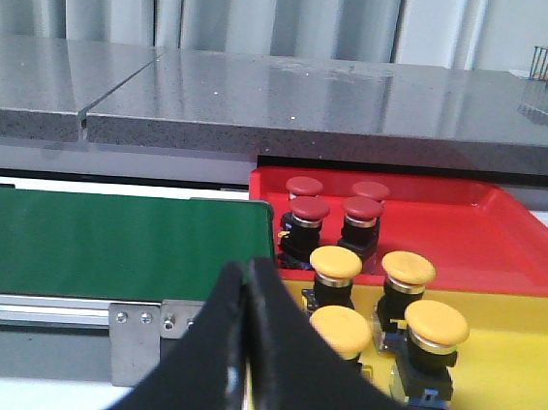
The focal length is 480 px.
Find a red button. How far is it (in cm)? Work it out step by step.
Pixel: (312, 209)
Edge pixels: (290, 208), (329, 208)
Size in pixels = 329 - 290 = 39 px
Actual size ~ 3.5 cm
Depth = focal length * actual size / size in pixels = 480 * 3.5 / 39 = 43.1 cm
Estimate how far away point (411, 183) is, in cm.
61.9
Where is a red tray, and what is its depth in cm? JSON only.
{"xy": [484, 243], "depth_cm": 54.2}
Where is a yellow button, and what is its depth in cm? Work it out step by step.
Pixel: (338, 323)
Edge pixels: (322, 307), (363, 349)
Size in pixels = sqrt((363 - 322)**2 + (349 - 307)**2) = 59 px
Actual size ~ 3.6 cm
Depth = focal length * actual size / size in pixels = 480 * 3.6 / 59 = 29.3 cm
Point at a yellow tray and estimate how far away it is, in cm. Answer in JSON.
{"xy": [505, 368], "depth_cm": 36.4}
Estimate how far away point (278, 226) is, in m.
0.55
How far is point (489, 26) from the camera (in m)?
1.15
